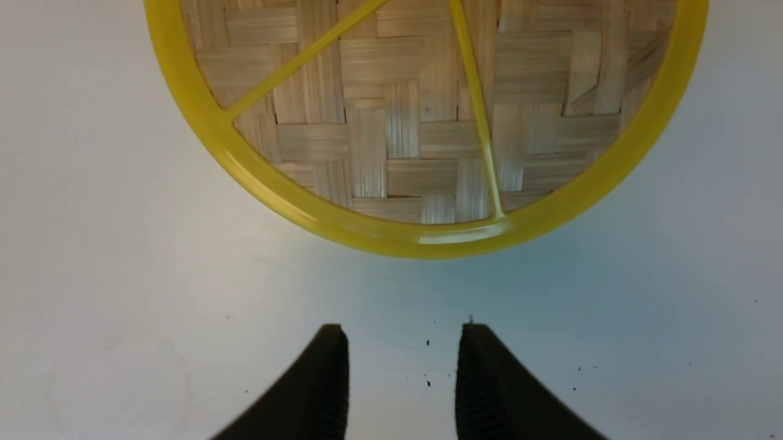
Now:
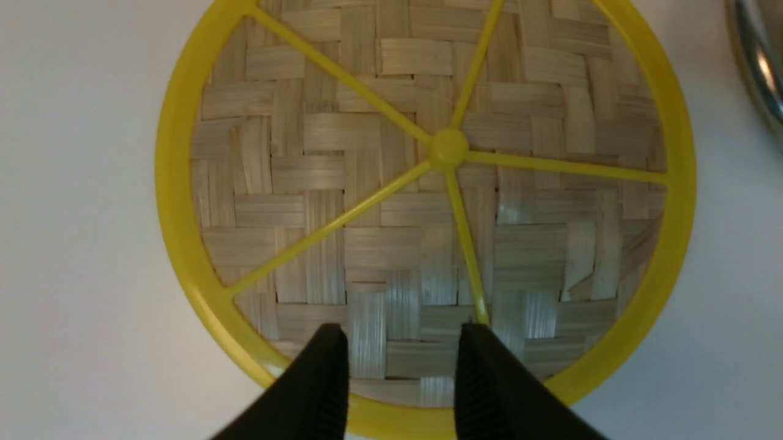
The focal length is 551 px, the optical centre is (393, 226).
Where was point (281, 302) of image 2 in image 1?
[281, 123]
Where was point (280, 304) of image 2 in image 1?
[280, 125]
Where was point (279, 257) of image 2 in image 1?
[275, 75]
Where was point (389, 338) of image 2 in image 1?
[389, 157]
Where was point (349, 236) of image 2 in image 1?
[345, 49]
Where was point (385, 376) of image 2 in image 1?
[387, 195]
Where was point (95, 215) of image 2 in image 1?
[87, 45]
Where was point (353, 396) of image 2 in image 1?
[356, 215]
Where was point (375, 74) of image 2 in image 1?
out of view
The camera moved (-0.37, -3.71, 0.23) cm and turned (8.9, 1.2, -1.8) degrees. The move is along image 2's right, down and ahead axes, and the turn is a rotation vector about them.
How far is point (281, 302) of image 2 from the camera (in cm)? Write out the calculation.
Same point in image 1: (281, 123)
Lens distortion: small
Without the rotation = (281, 123) rotated by (-8.9, -1.2, 1.8) degrees = (273, 206)
Shift in y = 206 − 302 = -96 px
Pixels from centre = 206 − 226 = -20 px
Depth = (focal length × move down − pixels from centre × move ahead) / shift = (551 × (-3.71) − (-20) × 0.23) / (-96) = (-2044.21 − (-4.6)) / (-96) = -2039.61 / (-96) = 21.2 cm
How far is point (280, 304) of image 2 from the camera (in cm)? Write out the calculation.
Same point in image 1: (280, 125)
Lens distortion: small
Without the rotation = (280, 125) rotated by (-8.9, -1.2, 1.8) degrees = (272, 208)
Shift in y = 208 − 304 = -96 px
Pixels from centre = 208 − 226 = -18 px
Depth = (focal length × move down − pixels from centre × move ahead) / shift = (551 × (-3.71) − (-18) × 0.23) / (-96) = (-2044.21 − (-4.14)) / (-96) = -2040.07 / (-96) = 21.3 cm
